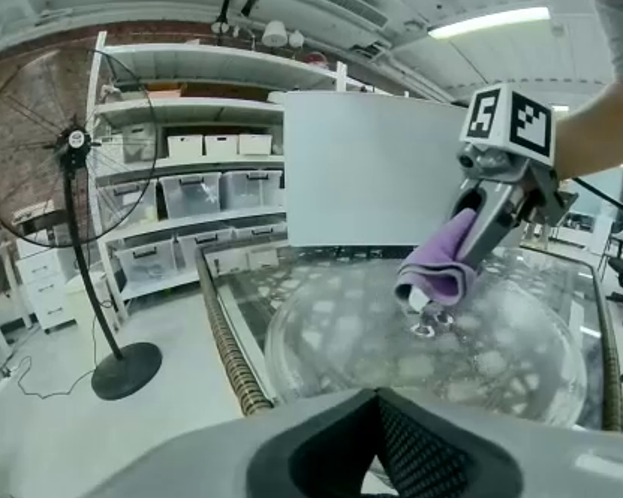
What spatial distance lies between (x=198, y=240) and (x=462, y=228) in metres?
1.837

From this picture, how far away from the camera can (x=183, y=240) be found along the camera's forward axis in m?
1.684

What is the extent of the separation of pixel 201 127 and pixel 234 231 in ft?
3.593

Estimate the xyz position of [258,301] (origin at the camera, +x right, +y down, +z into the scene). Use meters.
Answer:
(-0.063, 0.059, 0.264)

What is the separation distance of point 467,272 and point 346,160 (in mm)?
246

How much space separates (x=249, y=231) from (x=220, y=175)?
46.7 centimetres

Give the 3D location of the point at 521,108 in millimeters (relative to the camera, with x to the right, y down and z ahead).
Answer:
(179, -143, 136)

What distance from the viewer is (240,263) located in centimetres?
40.7

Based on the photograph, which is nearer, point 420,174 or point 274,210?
point 420,174

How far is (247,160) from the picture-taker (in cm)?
177.4

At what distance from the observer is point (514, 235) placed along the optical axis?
335 mm

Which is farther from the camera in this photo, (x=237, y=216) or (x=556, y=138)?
(x=237, y=216)

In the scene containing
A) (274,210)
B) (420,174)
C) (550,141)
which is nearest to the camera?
(550,141)

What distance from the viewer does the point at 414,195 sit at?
0.346 m

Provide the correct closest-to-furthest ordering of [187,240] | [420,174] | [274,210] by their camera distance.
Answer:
[420,174] → [187,240] → [274,210]

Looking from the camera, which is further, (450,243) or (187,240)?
(187,240)

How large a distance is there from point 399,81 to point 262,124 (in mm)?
2342

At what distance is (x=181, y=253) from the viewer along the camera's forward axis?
171.4 centimetres

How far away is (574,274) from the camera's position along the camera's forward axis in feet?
0.751

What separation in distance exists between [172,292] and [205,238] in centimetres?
60.4

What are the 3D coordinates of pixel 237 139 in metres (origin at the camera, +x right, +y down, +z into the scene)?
(-0.583, -0.826, 1.712)

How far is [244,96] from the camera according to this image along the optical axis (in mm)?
2163

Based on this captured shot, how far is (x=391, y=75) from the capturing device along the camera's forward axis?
2861 millimetres
